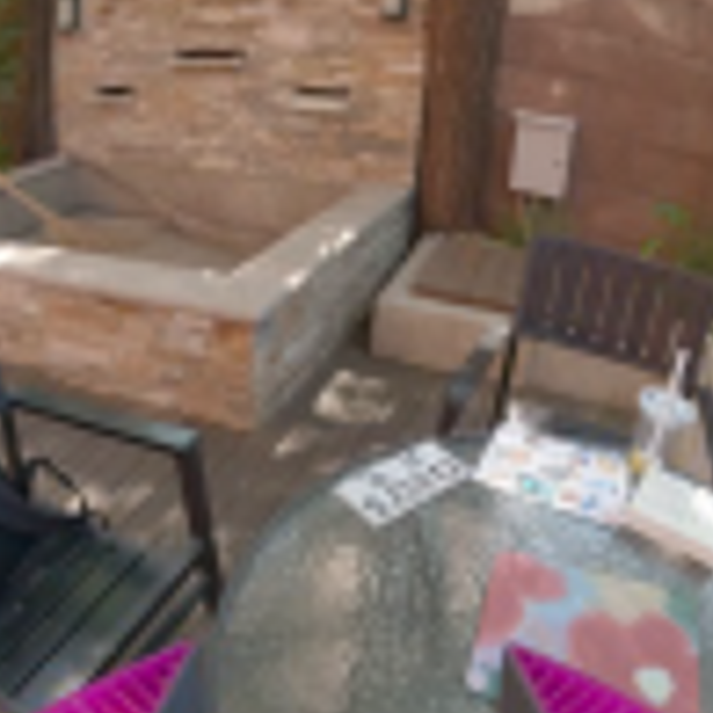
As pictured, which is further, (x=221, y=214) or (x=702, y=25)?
(x=221, y=214)

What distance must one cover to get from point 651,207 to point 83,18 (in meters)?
3.706

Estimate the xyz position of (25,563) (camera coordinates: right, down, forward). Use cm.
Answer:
(-60.3, 36.3, 100.0)

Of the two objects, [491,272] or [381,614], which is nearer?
[381,614]

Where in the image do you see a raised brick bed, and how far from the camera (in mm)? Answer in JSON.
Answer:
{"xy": [120, 280], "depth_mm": 2067}

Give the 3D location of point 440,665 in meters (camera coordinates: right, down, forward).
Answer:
(0.083, 0.298, 0.564)

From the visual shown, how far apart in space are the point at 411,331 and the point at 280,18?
2.024m

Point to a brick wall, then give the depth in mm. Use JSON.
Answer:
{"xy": [629, 47], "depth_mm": 2924}

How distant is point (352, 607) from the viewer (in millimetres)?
624

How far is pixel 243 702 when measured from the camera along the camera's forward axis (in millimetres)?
516

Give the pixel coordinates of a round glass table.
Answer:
(323,702)

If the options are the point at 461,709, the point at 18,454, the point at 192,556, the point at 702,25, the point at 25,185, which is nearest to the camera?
the point at 461,709

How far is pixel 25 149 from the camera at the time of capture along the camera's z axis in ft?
12.743

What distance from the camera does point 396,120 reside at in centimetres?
331.1

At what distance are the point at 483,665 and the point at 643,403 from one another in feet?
1.491

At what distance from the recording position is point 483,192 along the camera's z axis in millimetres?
3513

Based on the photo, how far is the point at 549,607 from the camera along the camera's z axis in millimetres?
636

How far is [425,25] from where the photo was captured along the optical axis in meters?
3.011

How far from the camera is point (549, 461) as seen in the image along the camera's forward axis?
0.873 metres

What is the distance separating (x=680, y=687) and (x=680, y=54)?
132.70 inches
